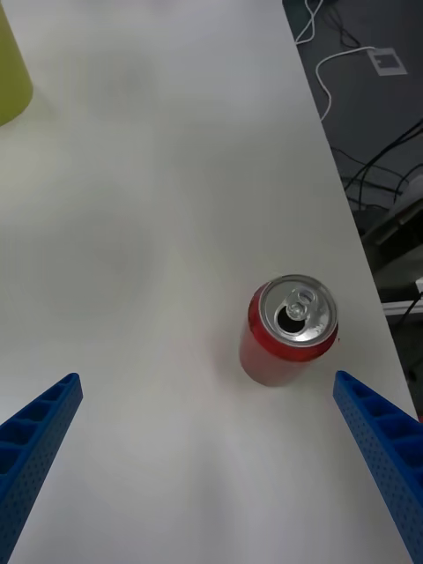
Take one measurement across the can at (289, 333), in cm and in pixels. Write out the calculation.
True size ~ 6.1 cm
Opposite edges: (255, 292), (311, 360)
Size in the image = sqrt((311 - 255)**2 + (360 - 292)**2) = 88 px
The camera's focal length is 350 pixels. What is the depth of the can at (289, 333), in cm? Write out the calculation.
Depth = focal length * true size / size in the image = 350 * 6.1 / 88 = 24.3 cm
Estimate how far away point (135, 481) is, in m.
0.302
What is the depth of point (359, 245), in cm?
41.2
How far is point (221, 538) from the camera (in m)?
0.284
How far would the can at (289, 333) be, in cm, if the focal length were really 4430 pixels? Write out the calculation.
Depth = focal length * true size / size in the image = 4430 * 6.1 / 88 = 307.1 cm
